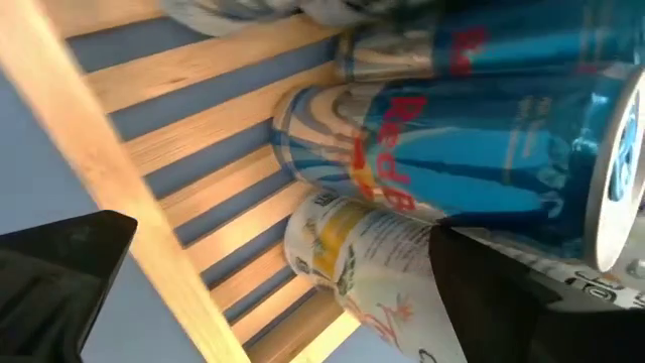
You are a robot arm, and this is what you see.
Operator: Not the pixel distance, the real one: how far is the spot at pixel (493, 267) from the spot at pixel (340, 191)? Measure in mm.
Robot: 76 mm
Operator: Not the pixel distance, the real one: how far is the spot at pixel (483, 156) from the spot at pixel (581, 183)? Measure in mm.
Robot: 21 mm
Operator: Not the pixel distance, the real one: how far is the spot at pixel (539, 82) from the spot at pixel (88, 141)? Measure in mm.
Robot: 136 mm
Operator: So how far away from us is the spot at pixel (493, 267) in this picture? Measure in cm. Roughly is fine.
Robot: 8 cm
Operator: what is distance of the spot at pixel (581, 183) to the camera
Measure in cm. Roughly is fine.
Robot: 7 cm
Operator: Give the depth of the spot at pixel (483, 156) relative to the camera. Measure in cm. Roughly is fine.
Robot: 8 cm
